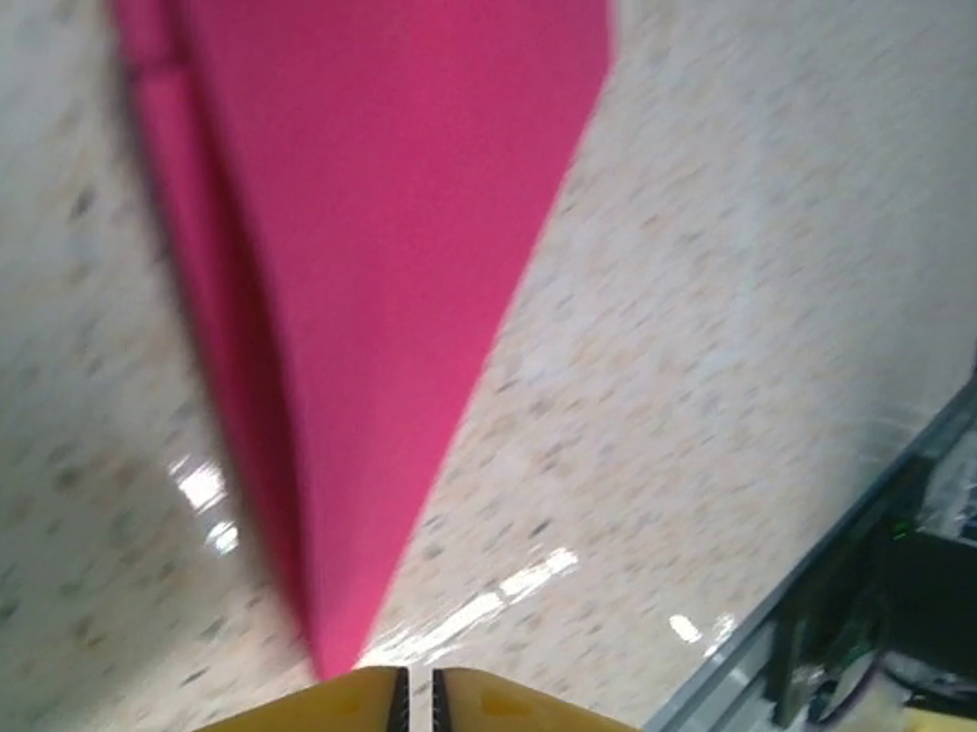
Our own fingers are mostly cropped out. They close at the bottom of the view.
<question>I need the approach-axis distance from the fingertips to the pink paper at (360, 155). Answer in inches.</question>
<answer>About 1.6 in.</answer>
